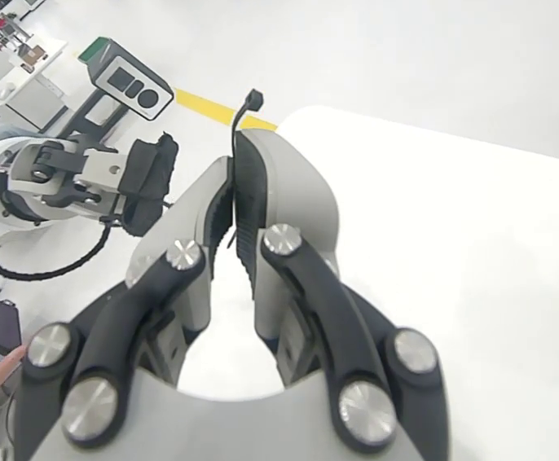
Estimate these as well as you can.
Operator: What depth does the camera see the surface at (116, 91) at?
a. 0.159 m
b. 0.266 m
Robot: b
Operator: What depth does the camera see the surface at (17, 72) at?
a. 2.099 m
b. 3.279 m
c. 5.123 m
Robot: a
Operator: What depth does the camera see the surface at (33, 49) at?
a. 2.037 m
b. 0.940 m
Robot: a
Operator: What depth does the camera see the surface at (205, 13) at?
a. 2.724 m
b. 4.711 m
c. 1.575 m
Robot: a
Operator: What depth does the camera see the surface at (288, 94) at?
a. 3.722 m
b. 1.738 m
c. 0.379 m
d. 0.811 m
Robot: b
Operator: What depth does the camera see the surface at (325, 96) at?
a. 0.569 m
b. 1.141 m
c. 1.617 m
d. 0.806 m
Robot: c
